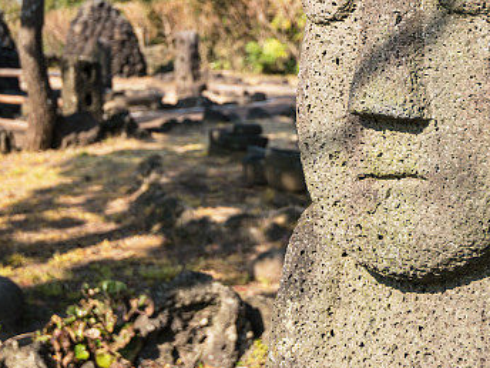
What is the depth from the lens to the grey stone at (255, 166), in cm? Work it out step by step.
Edges: (253, 146), (254, 186)
True span across the view ≈ 37.8 cm
Span in pixels = sqrt((254 - 253)^2 + (186 - 146)^2) = 40 px
Focal length ≈ 900 px
Depth = focal length * true span / span in pixels = 900 * 37.8 / 40 = 850.5 cm
